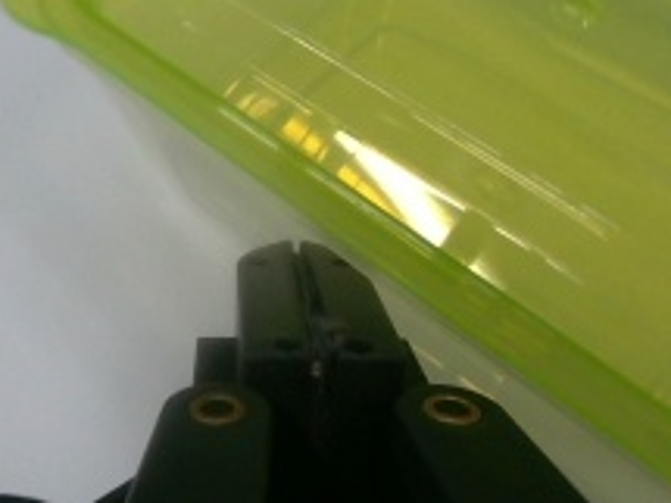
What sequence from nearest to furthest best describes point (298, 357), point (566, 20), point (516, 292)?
1. point (298, 357)
2. point (516, 292)
3. point (566, 20)

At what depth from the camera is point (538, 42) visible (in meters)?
0.177

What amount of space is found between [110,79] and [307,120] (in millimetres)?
49

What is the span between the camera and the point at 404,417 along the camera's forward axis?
7.2 centimetres

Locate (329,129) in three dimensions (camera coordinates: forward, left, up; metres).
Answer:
(0.157, 0.002, 0.028)

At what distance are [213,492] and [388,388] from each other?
26 mm

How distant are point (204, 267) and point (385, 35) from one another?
78mm

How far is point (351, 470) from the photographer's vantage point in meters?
0.078

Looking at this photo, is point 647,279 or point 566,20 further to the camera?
point 566,20

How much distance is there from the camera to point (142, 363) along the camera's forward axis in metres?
0.126

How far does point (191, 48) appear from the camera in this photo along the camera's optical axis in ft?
0.542

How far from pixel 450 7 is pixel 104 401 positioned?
12.9 centimetres

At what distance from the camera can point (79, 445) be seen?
117mm

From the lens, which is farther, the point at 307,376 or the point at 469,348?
the point at 469,348

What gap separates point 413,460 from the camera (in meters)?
0.068

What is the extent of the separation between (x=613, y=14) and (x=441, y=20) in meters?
0.042

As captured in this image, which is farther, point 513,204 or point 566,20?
point 566,20

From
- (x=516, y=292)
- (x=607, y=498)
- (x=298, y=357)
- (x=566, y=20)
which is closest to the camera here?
(x=298, y=357)

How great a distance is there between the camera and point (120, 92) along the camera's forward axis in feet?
0.520

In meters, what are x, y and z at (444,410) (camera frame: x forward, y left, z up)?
(0.076, -0.011, -0.017)

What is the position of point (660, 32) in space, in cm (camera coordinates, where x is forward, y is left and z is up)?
(18.0, -7.7, 5.3)

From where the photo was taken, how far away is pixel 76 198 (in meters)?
0.143

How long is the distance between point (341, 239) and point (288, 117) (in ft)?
0.123
